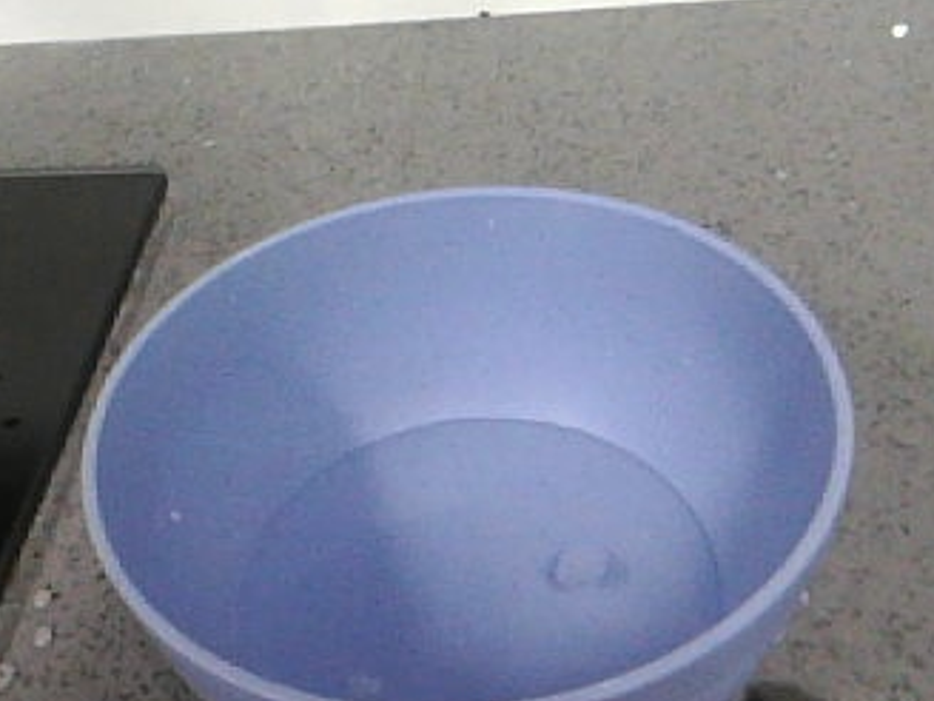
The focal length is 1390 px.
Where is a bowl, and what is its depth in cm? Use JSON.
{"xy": [471, 488], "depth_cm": 33.9}
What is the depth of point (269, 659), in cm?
30.7
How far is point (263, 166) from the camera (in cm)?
48.7
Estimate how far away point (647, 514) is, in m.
0.323
